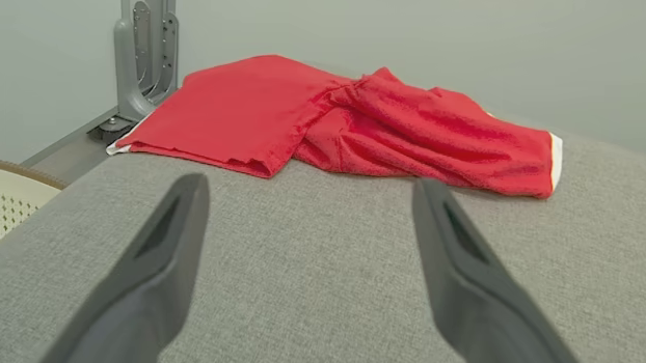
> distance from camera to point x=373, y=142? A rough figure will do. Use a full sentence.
The camera depth at point x=373, y=142 is 37 cm.
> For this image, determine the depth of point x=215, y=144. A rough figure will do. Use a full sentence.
From where the picture was taken, point x=215, y=144 is about 38 cm away.
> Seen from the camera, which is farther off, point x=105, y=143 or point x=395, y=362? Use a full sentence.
Comparing point x=395, y=362 and point x=105, y=143, the more distant object is point x=105, y=143.
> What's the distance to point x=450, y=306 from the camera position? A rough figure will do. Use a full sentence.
In this image, the depth of point x=450, y=306 is roughly 8 cm.
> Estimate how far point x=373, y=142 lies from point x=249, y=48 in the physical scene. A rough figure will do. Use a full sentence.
distance from point x=249, y=48 to point x=373, y=142 is roughly 63 cm
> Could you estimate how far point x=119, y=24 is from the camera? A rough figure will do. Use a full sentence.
The camera sees point x=119, y=24 at a depth of 85 cm.
